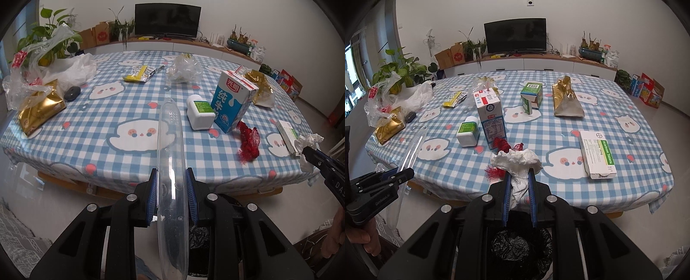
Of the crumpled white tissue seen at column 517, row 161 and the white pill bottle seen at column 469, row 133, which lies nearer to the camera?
The crumpled white tissue

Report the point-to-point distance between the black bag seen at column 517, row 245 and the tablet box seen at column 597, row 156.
536 mm

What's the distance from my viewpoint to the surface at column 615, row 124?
313 mm

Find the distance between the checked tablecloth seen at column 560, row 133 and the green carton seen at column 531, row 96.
126 mm

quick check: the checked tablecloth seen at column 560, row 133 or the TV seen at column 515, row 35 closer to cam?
The checked tablecloth

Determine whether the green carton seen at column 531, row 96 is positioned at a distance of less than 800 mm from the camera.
Yep

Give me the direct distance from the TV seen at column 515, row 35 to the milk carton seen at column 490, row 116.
1527 mm

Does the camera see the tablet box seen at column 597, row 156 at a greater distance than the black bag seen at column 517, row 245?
Nope

